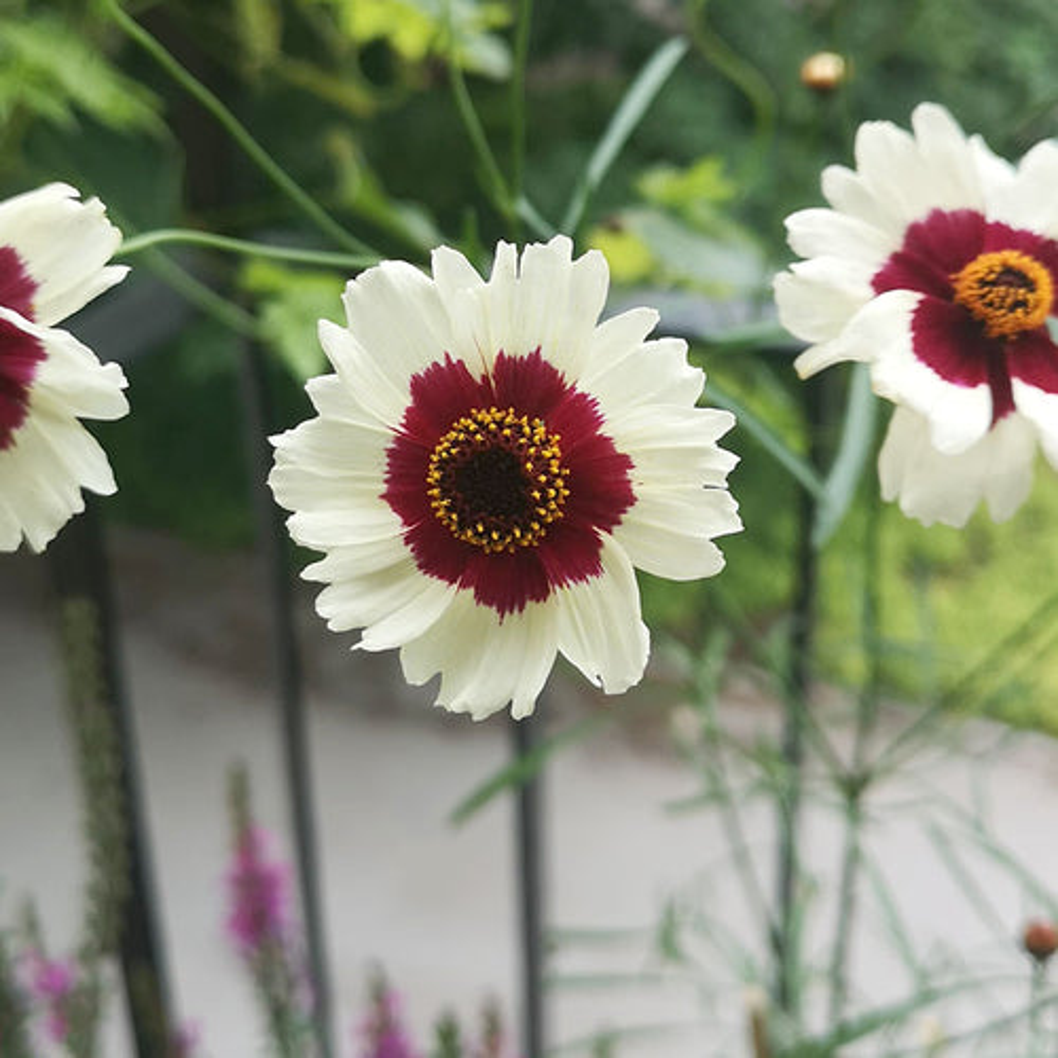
**So how far away from us is the white petal at (485,657) in this picture, in cm?**
21.8

**Is the distance from the camera to the dark red ring on petal at (578,458) smaller than the distance from the camera to the green leaf at (623,128)? Reply YES or NO.**
YES

**What's the distance to the point at (940,405) from the camera position, in cm?**
21.4

